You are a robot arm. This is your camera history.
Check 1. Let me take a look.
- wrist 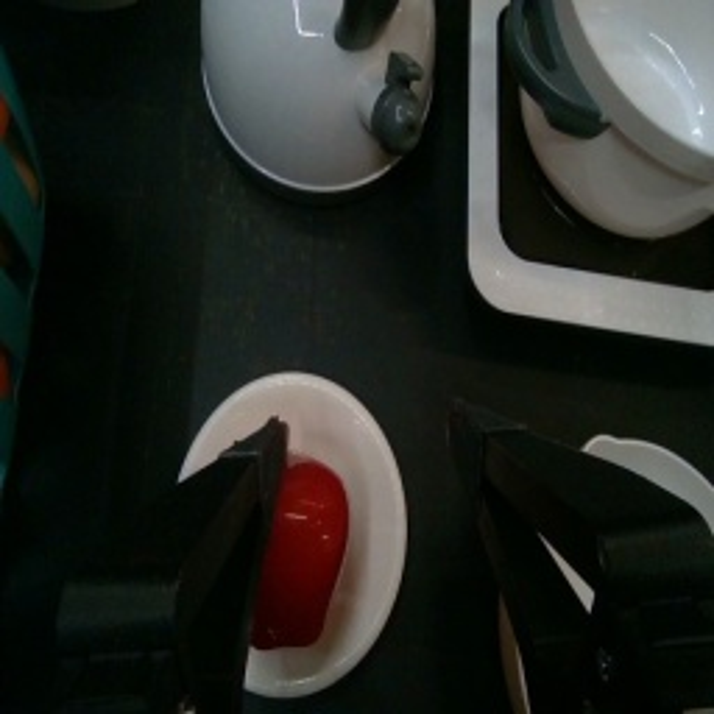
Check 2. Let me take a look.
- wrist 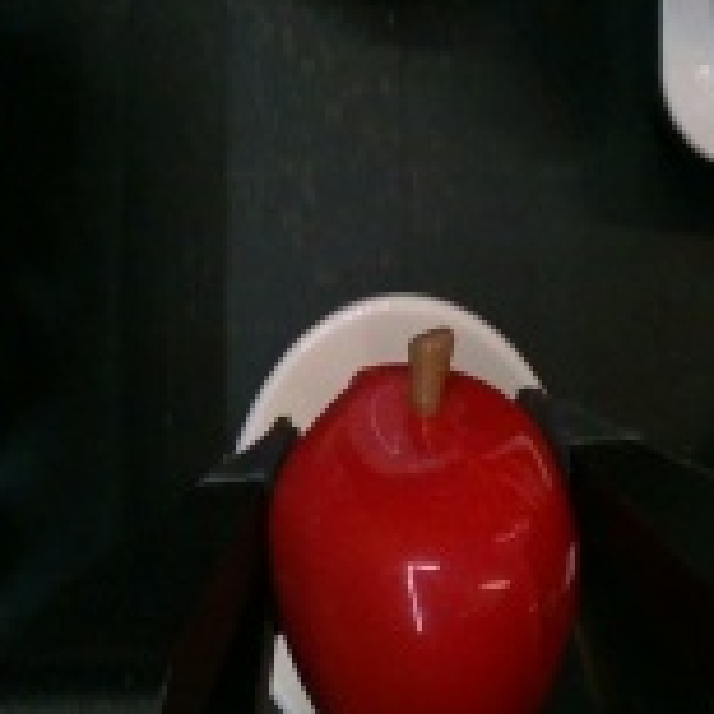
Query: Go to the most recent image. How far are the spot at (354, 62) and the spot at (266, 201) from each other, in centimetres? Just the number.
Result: 4.2
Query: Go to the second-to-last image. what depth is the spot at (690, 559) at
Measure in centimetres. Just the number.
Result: 7.2
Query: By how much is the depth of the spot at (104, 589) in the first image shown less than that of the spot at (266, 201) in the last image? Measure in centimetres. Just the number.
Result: 15.3
